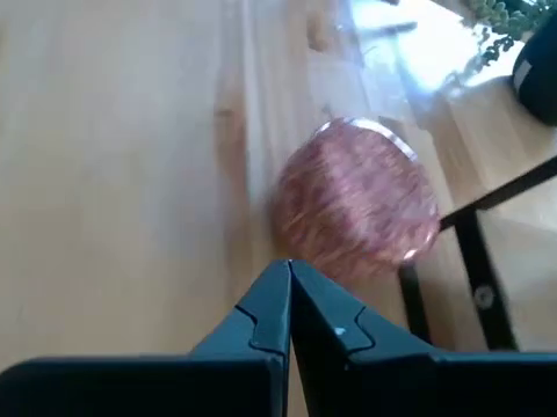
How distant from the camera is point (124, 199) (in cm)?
13.1

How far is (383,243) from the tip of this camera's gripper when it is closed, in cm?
3.5

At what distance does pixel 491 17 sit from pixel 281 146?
0.313 meters

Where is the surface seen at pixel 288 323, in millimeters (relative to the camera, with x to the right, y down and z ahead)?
(2, 21, 69)

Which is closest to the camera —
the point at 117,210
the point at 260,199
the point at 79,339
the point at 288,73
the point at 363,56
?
the point at 79,339

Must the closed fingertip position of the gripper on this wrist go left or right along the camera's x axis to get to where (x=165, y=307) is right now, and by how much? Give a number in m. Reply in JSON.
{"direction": "left", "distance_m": 0.042}

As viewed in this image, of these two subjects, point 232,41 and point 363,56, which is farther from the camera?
point 363,56

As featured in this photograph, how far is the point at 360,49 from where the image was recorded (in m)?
0.252

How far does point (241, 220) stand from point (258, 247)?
13 millimetres

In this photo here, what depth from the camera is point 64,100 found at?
13.6 cm

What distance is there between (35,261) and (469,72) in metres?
0.332

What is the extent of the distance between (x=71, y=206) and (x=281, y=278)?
0.079 m

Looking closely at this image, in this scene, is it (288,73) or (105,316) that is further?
(288,73)

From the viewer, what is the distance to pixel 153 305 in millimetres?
120

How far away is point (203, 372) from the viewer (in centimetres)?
3.3

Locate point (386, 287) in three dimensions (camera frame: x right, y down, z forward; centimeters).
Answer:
(4.9, 3.6, 17.1)

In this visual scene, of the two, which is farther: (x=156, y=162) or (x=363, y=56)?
(x=363, y=56)

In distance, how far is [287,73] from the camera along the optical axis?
0.205m

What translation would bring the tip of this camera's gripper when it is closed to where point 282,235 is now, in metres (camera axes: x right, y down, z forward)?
(-0.003, -0.007, 0.045)

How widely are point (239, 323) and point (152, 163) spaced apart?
9.5 cm

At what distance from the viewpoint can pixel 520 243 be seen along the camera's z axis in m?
0.152

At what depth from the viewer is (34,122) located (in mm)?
128

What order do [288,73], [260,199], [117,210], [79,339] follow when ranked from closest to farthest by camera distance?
[79,339] < [117,210] < [260,199] < [288,73]

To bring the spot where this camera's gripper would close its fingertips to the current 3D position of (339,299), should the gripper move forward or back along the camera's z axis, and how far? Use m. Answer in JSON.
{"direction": "back", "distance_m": 0.031}

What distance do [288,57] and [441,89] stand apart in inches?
5.13

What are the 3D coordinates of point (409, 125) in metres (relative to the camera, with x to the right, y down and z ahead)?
(0.081, -0.052, 0.238)

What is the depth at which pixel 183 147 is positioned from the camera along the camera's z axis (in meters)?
0.153
